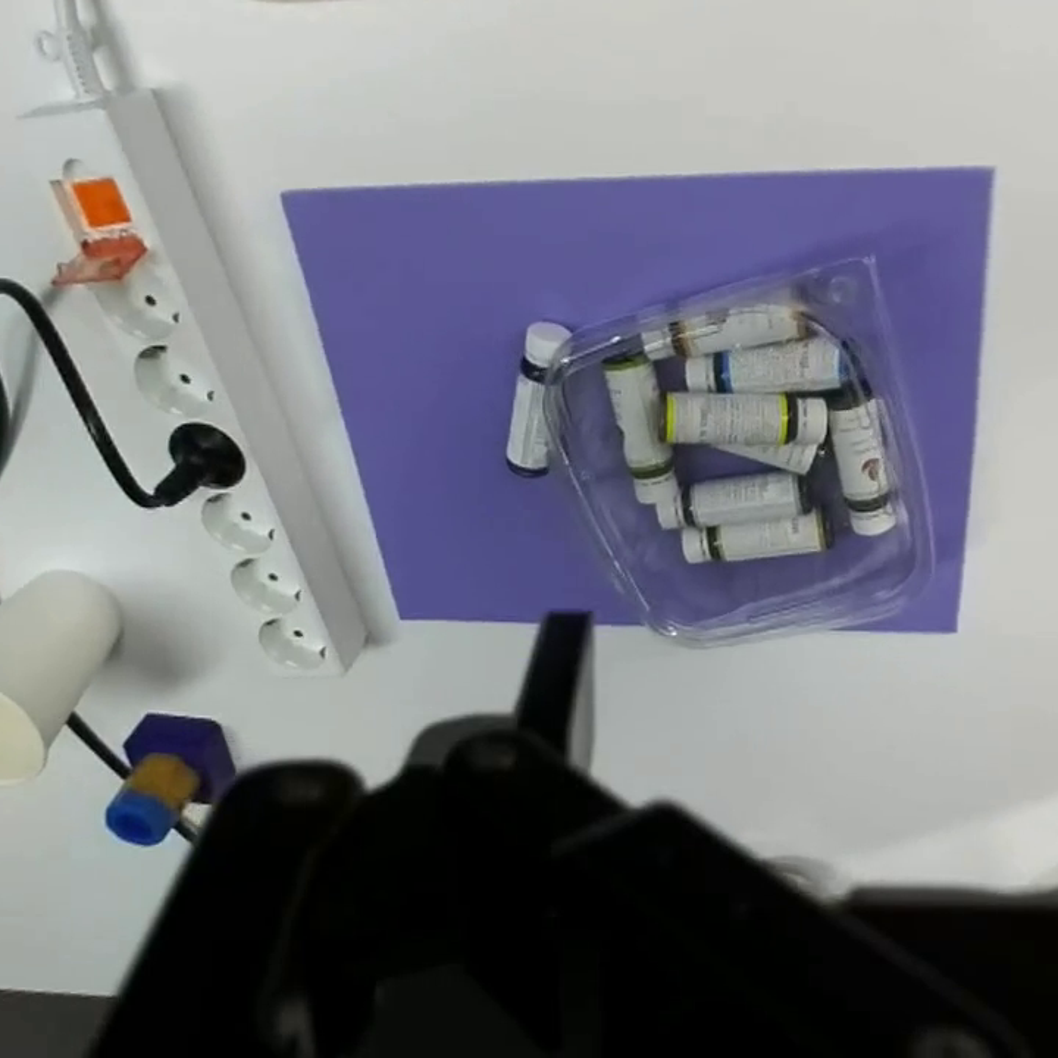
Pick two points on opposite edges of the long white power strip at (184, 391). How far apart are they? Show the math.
True span ≈ 33.8 cm
Endpoints: (67, 101), (298, 673)
Span in the image = √((298 - 67)² + (673 - 101)²) = 617 px
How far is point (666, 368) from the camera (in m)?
0.53
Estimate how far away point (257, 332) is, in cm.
55.9
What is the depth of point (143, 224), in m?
0.49
